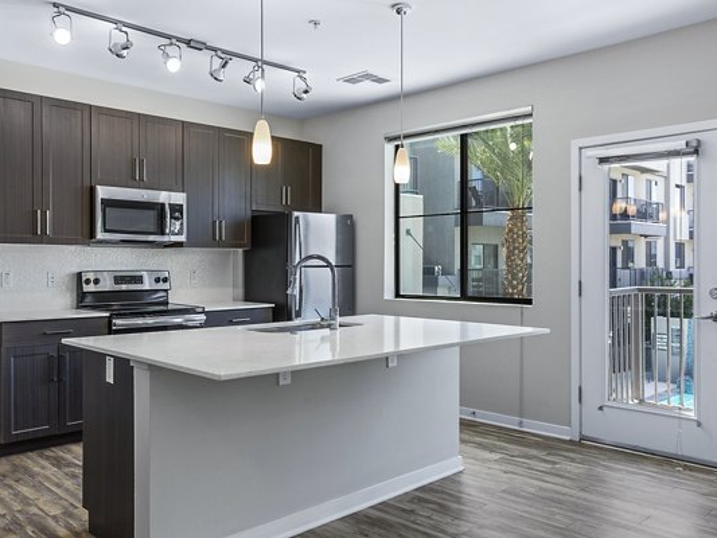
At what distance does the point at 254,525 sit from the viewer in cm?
279

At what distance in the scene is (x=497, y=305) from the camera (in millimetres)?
4828

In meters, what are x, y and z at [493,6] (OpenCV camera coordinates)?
(0.75, -1.47, 3.57)

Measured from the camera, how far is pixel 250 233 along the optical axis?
18.7 feet

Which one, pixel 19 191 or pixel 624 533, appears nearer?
pixel 624 533

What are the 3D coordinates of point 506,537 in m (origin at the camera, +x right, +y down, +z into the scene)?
(0.66, 1.20, 2.87)

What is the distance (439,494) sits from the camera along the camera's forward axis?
11.2ft

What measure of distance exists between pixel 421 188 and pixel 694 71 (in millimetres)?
2305

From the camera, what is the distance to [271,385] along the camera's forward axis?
2.85 meters

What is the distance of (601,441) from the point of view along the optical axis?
4.29m

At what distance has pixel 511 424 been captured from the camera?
4.75 meters

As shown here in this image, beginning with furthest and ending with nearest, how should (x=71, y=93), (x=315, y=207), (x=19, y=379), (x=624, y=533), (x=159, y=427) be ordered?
(x=315, y=207) > (x=71, y=93) > (x=19, y=379) > (x=624, y=533) > (x=159, y=427)

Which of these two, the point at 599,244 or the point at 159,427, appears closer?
the point at 159,427

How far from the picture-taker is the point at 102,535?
278 cm

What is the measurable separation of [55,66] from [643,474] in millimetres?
4805

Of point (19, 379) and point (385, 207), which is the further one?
point (385, 207)

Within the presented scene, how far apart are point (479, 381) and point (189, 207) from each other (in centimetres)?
271

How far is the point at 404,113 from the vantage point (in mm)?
5472

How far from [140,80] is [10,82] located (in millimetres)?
926

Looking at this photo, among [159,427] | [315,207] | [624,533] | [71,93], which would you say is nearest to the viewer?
[159,427]

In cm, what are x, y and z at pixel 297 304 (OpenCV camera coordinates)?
(-51, 30, 534)

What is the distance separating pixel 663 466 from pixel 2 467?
396cm

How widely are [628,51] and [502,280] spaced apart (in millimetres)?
1821
